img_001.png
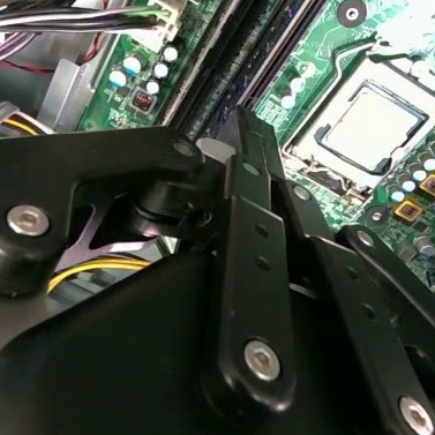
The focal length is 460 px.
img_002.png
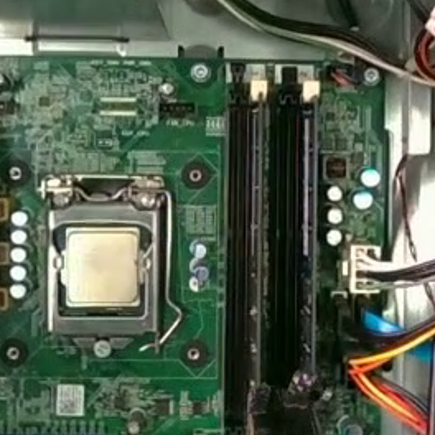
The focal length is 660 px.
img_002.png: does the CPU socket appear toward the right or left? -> left
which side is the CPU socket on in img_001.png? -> right
